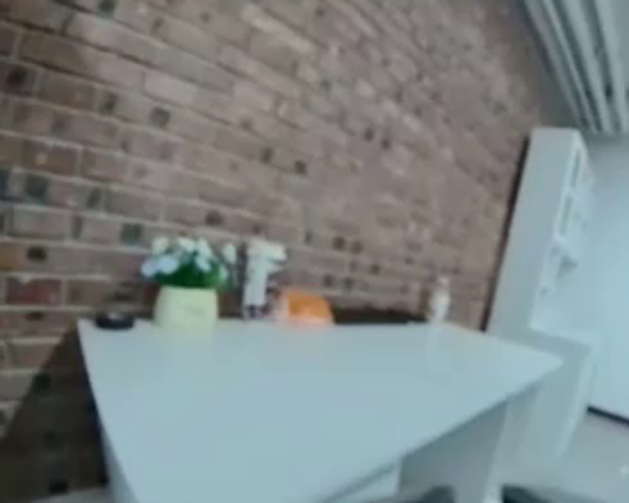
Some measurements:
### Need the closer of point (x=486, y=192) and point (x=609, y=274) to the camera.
It looks like point (x=486, y=192) is nearer.

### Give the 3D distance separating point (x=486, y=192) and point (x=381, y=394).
1.36 metres

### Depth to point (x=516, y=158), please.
1.67 metres.

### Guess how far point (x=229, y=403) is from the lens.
Roughly 0.43 metres.

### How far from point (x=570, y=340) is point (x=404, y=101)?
Roughly 1.30 metres in a straight line.

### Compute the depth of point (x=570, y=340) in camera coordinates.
Estimated at 1.26 metres.

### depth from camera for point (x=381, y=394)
Estimated at 0.50 metres.

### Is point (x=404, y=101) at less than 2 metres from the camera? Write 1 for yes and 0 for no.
1

